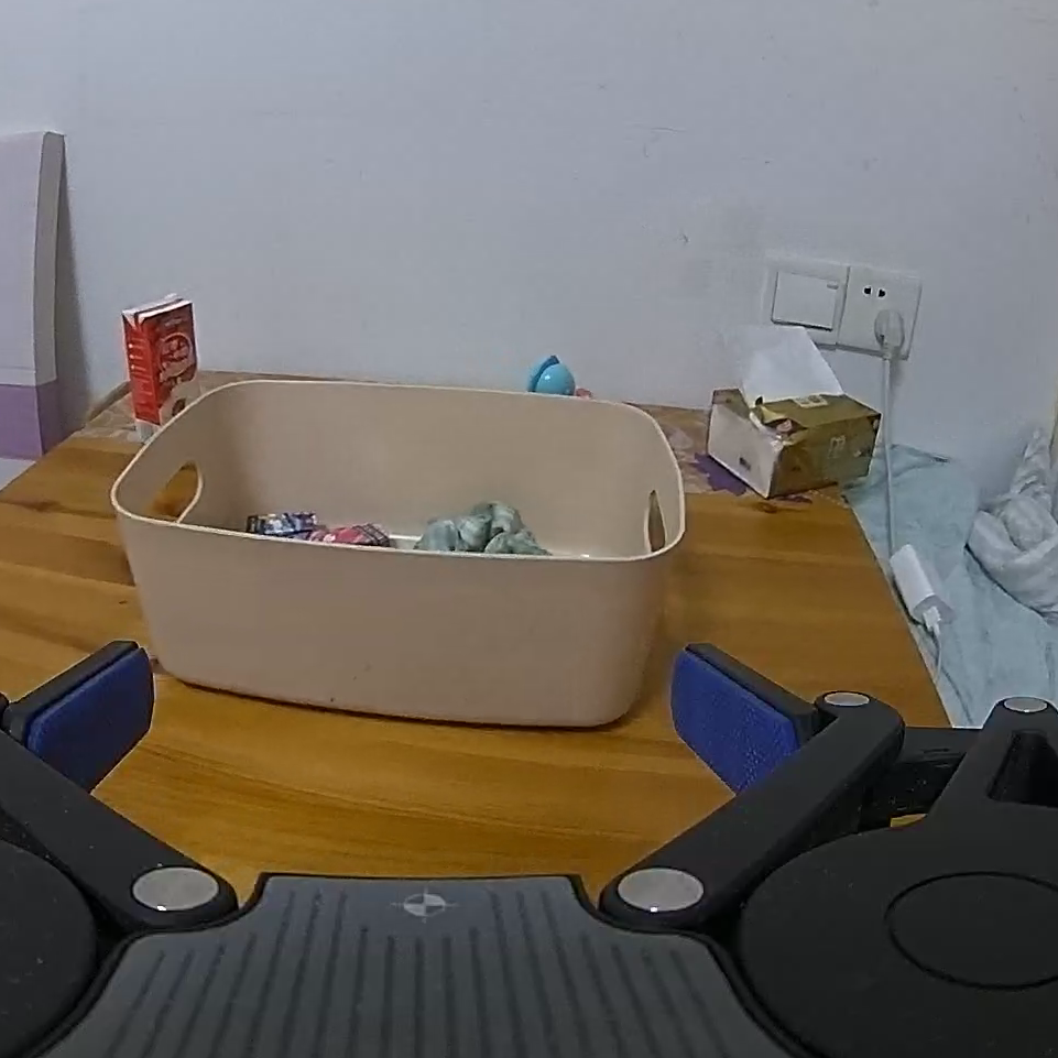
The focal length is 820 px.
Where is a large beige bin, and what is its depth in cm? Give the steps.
Position in the image: (348, 628)
Edge pixels: (121, 532), (666, 568)
Apparent size = sqrt((666 - 121)^2 + (568 - 532)^2) = 546 px
True size ≈ 26.0 cm
Distance from the camera = focal length * true size / apparent size = 820 * 26.0 / 546 = 39.0 cm
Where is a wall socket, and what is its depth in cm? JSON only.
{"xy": [873, 290], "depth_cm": 72.3}
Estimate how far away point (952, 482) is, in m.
0.696
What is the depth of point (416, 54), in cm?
72.5
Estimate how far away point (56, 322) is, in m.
0.897
